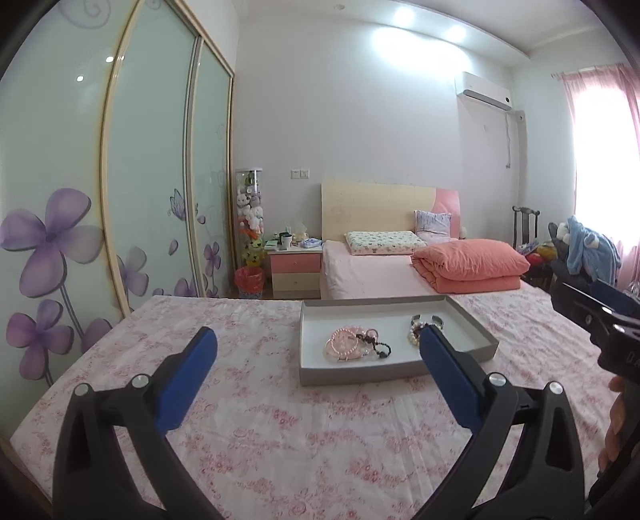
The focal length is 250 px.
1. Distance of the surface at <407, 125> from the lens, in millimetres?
2132 millimetres.
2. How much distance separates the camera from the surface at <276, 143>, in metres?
2.145 metres.
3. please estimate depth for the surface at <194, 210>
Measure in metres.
1.469 metres.
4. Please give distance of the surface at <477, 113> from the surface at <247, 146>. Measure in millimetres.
2656 millimetres.
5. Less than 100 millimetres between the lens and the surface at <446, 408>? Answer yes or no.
No.
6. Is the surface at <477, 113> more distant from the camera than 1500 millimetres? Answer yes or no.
Yes.
